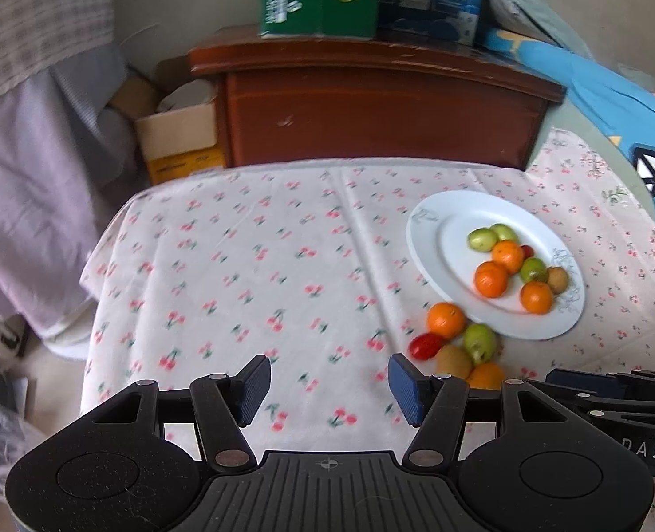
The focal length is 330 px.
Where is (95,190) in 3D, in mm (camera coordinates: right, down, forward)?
(-339, -115, 388)

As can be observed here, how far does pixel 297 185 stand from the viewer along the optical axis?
381 mm

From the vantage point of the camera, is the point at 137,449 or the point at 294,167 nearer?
the point at 137,449

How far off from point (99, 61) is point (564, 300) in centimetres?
68.5

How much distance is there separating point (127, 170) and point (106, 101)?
123 mm

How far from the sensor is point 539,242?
331 millimetres

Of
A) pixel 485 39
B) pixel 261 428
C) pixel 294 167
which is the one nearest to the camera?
pixel 261 428

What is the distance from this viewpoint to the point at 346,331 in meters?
0.248

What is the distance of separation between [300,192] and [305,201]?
0.019m

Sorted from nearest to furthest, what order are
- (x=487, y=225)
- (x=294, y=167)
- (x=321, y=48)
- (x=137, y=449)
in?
(x=137, y=449) → (x=321, y=48) → (x=487, y=225) → (x=294, y=167)

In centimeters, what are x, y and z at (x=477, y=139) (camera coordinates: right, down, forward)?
(21.2, -18.2, 41.4)

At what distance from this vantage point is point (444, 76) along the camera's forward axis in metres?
0.333

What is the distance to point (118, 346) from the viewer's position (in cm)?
22.0

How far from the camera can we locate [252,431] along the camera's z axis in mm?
189

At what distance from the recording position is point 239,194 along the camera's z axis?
36.5 cm

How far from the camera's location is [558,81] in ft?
1.152

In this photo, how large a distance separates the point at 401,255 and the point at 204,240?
0.192 meters

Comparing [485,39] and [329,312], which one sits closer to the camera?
[329,312]

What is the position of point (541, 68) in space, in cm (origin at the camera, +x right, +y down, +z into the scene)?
(34.1, -32.3, 37.8)

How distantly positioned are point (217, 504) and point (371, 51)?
1.204 ft

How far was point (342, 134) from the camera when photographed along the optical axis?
37.8 cm

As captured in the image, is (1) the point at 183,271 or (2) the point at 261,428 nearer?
(2) the point at 261,428

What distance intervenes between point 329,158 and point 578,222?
1.191 feet
